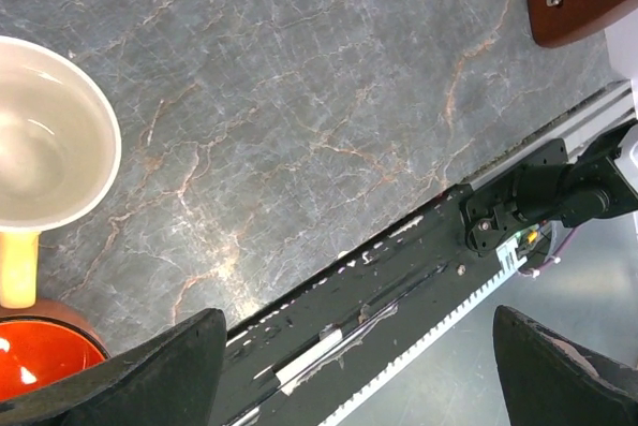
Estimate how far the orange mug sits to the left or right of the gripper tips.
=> Left 16.5 cm
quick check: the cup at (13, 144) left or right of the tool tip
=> Left
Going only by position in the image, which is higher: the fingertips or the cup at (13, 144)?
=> The cup at (13, 144)
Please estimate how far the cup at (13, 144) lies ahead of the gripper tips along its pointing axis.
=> About 14.3 cm
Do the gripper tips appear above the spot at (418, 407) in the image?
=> Yes
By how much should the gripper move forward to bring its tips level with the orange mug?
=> About 2.6 cm
